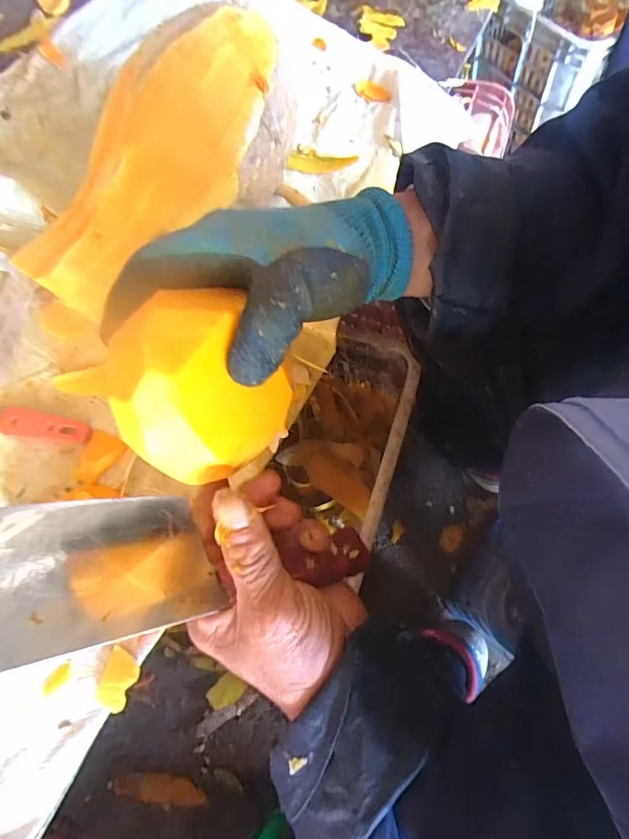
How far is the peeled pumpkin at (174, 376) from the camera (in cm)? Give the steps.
Opposite edges: (110, 412), (244, 298)
Physical size ≈ 9.1 cm
Apparent size = √((244 - 110)² + (412 - 298)²) = 176 px
Focal length ≈ 450 px
Distance = focal length · physical size / apparent size = 450 · 9.1 / 176 = 23.3 cm
